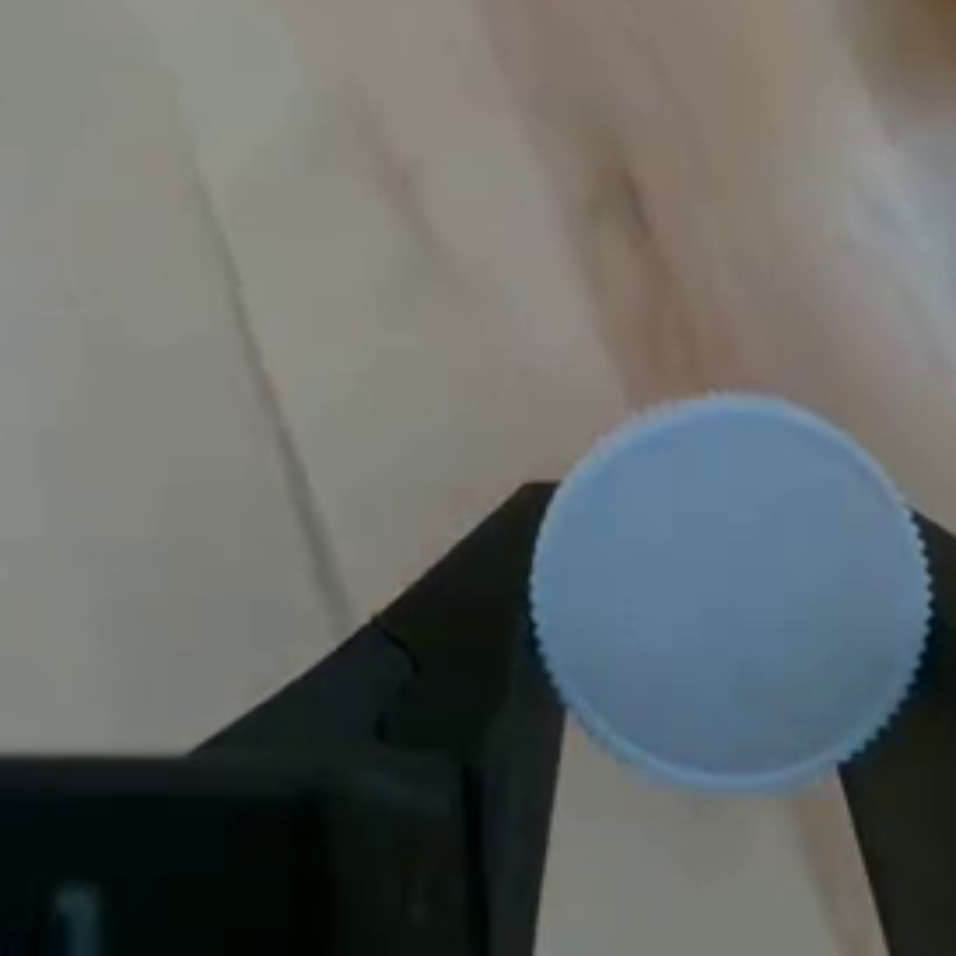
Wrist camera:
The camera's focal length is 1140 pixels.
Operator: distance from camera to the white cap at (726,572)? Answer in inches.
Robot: 3.0 in
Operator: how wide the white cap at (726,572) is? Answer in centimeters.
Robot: 2.7 cm
